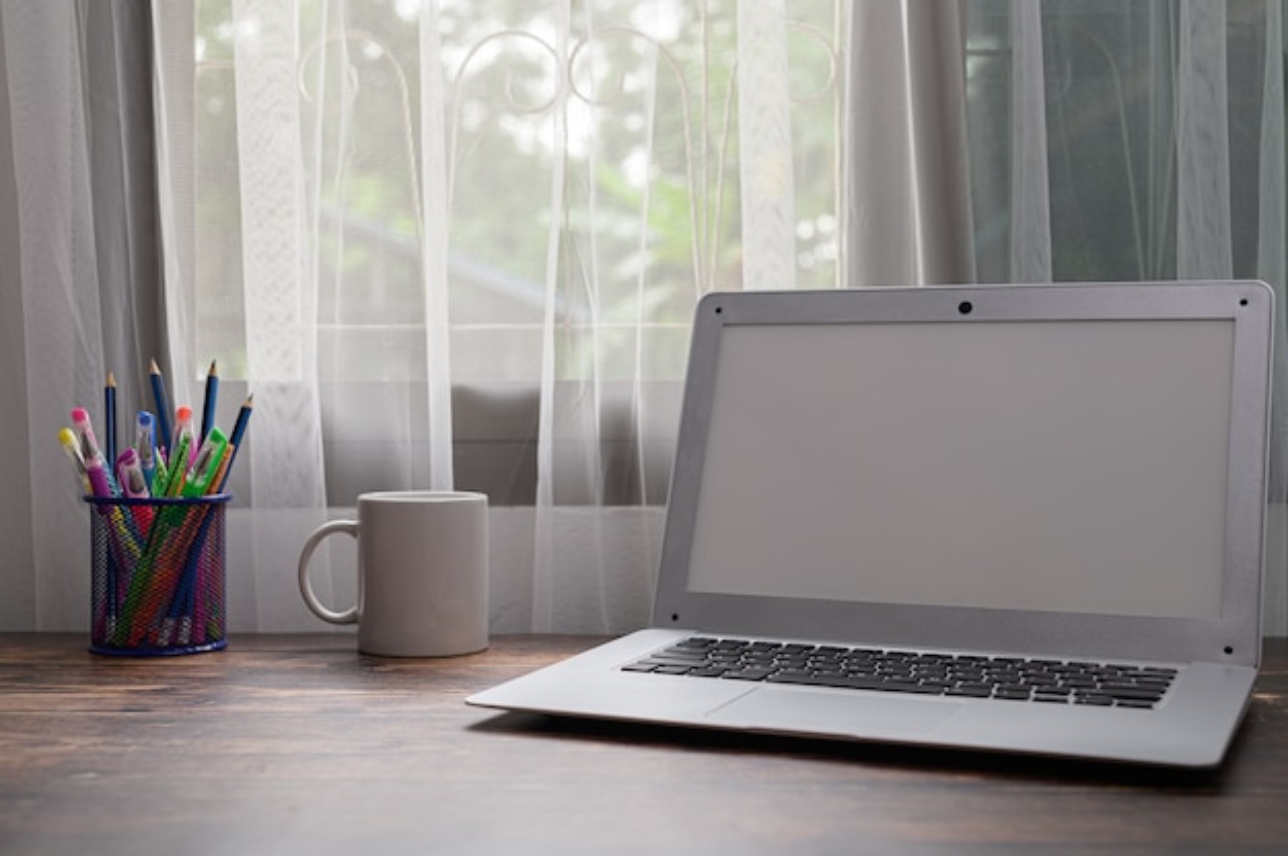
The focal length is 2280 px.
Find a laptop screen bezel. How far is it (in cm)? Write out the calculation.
Position in the image: (992, 622)
Edge pixels: (671, 492), (1264, 468)
Span in pixels = √((1264 - 671)² + (492 - 468)²) = 593 px
Physical span ≈ 33.0 cm
Depth = focal length × physical span / span in pixels = 2280 × 33.0 / 593 = 126.9 cm
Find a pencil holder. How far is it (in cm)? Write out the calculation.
Position in the image: (157, 575)
Edge pixels: (153, 655), (161, 501)
Span in pixels = √((161 - 153)² + (655 - 501)²) = 154 px
Physical span ≈ 9.1 cm
Depth = focal length × physical span / span in pixels = 2280 × 9.1 / 154 = 134.7 cm
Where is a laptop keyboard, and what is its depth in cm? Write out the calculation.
Position in the image: (914, 673)
Edge pixels: (626, 665), (1165, 686)
Span in pixels = √((1165 - 626)² + (686 - 665)²) = 539 px
Physical span ≈ 27.8 cm
Depth = focal length × physical span / span in pixels = 2280 × 27.8 / 539 = 117.6 cm
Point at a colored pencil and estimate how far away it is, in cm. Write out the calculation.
Position in the image: (161, 408)
Edge pixels: (155, 361), (167, 455)
Span in pixels = √((167 - 155)² + (455 - 361)²) = 95 px
Physical span ≈ 5.8 cm
Depth = focal length × physical span / span in pixels = 2280 × 5.8 / 95 = 139.2 cm
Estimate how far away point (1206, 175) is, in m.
1.386
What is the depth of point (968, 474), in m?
1.286
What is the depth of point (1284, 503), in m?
1.383
